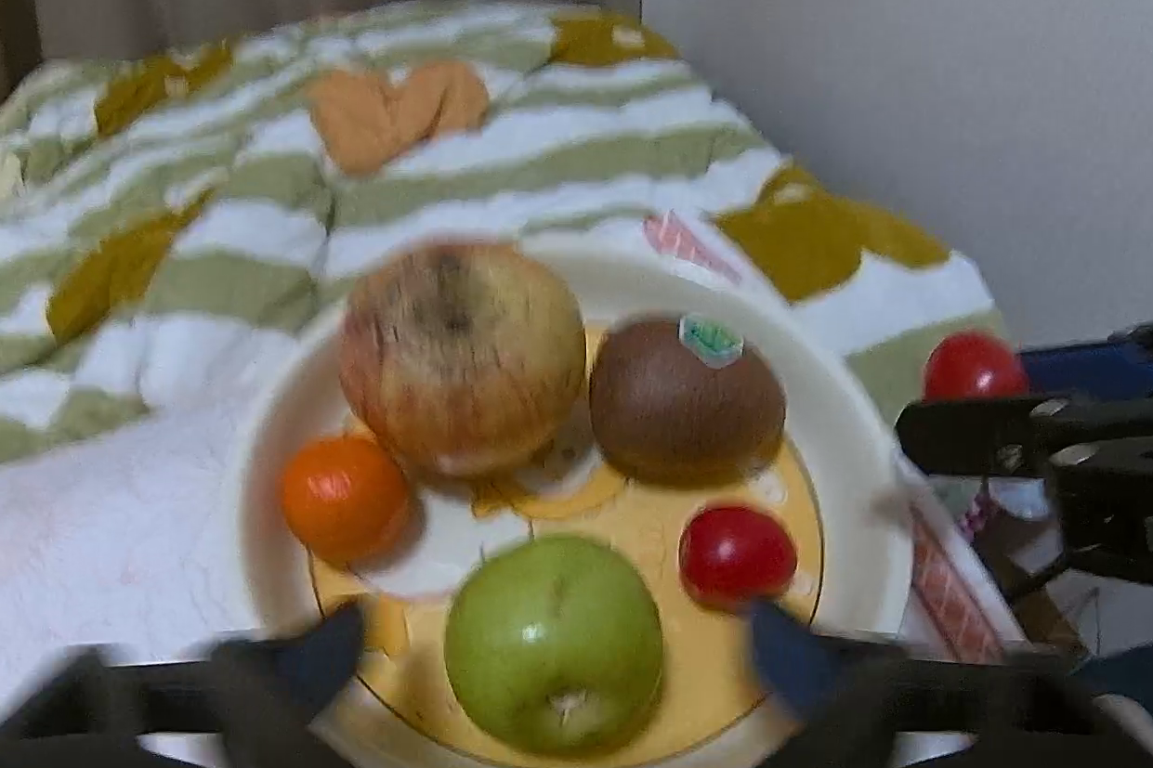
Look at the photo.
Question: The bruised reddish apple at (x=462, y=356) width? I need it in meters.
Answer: 0.071 m

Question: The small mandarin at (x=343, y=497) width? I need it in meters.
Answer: 0.041 m

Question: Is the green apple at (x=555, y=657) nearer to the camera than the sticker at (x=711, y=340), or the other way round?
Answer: the green apple

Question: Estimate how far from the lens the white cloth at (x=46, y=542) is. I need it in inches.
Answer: 8.0 in

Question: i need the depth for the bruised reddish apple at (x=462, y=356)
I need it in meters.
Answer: 0.183 m

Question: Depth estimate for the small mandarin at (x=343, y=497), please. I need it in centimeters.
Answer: 18.7 cm

